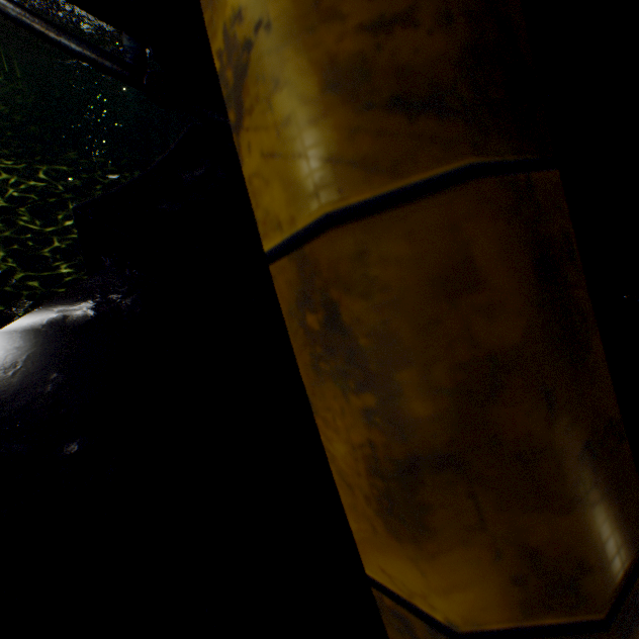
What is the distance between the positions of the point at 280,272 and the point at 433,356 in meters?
0.23

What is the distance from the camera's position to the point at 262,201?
0.44 metres

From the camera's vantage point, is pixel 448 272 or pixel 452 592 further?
pixel 452 592

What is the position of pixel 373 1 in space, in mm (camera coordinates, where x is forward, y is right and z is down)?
(313, 53, -308)

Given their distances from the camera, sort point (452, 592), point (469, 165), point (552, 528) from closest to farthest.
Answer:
point (469, 165)
point (552, 528)
point (452, 592)

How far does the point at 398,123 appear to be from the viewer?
0.32m

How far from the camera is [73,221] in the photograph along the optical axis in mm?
9612

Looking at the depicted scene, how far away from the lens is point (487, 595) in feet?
1.16

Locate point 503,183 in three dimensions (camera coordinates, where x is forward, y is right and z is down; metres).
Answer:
(0.33, 0.19, -0.14)

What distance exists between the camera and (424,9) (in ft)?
1.00

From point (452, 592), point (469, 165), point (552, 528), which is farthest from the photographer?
point (452, 592)

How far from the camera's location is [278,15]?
1.11 feet

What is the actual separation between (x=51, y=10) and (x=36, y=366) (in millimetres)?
15194

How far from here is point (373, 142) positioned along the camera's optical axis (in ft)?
1.07

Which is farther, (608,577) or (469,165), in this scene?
(608,577)

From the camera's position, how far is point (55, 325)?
204 cm

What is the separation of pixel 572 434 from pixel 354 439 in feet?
0.78

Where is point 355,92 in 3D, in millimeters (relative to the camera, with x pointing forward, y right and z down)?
(326, 36, -229)

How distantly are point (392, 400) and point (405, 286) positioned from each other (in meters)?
0.12

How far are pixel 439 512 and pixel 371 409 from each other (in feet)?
0.43

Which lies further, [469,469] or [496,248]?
[469,469]

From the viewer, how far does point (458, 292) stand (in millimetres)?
325

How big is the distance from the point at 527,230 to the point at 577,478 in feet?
0.88
